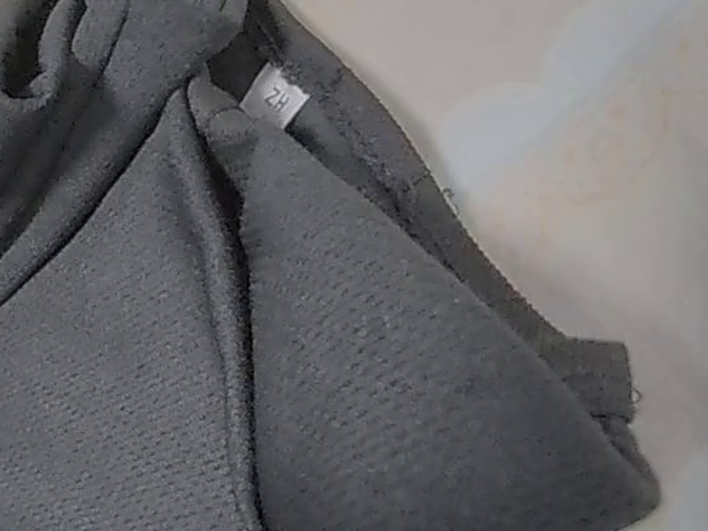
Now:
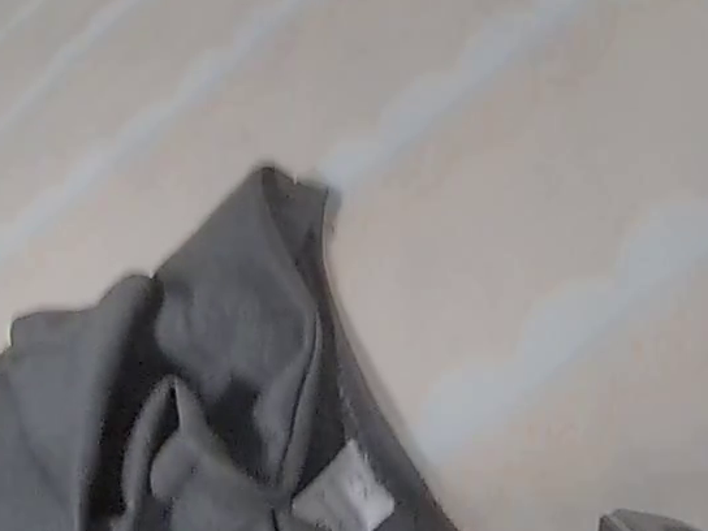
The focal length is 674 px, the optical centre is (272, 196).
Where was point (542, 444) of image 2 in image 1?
[585, 166]
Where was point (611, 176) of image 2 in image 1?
out of view
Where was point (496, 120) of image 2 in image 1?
out of view
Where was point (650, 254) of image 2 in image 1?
out of view
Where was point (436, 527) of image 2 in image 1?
[470, 267]
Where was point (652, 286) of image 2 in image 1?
out of view
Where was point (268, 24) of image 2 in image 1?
out of view
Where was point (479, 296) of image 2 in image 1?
[490, 23]
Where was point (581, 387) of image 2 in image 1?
[622, 100]
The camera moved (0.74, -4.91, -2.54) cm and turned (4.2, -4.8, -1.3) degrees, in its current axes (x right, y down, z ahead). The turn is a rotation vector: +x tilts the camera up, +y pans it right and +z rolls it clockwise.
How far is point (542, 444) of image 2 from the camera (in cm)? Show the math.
Match in image 1: (585, 166)
Lens distortion: too large to triangulate
Depth: about 13.5 cm
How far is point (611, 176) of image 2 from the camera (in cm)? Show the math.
Match in image 1: out of view, so can't triangulate
Depth: about 15.3 cm
